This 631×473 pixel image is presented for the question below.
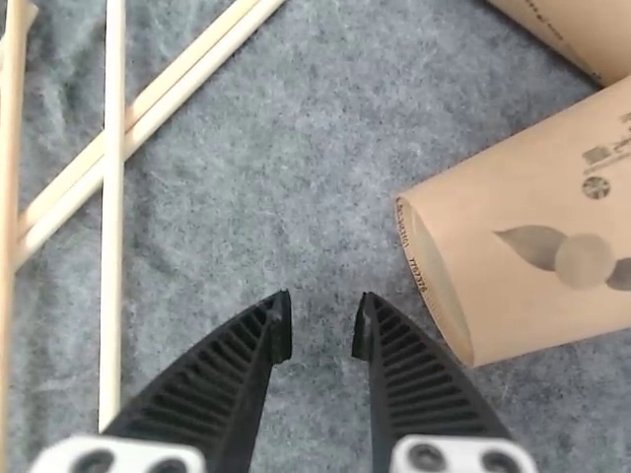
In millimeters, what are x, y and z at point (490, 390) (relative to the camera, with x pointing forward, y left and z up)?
(152, -56, -53)

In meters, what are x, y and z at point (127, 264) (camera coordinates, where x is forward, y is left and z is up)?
(0.145, 0.064, -0.009)

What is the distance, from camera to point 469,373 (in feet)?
0.501

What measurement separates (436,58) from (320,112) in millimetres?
49

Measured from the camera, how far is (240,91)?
15.7cm

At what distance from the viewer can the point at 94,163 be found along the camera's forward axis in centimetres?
14.4

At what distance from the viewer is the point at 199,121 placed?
154 mm

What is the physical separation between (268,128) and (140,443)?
0.111 metres

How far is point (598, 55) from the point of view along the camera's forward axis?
141 millimetres

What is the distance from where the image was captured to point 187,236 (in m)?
0.149

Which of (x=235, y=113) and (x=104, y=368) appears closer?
(x=104, y=368)

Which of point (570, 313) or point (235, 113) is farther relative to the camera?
point (235, 113)

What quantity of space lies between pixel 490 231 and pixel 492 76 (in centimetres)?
8.8

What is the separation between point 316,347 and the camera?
14.8 cm

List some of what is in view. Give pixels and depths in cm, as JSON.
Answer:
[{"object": "cup", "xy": [523, 266], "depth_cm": 10.5}]

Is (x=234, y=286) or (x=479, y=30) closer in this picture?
(x=234, y=286)

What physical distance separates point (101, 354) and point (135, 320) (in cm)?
1.4

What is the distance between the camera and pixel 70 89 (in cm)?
14.9
